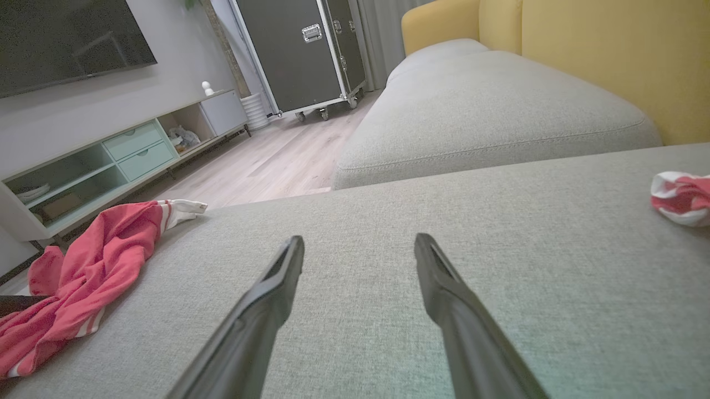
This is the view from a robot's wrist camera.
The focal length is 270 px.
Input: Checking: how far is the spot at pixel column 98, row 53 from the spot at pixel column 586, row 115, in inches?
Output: about 109.8 inches
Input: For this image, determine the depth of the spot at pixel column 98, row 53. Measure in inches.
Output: about 72.1 inches
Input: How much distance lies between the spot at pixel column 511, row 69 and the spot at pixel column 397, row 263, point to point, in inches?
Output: about 31.0 inches
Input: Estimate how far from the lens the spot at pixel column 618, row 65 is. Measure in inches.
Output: about 19.8 inches
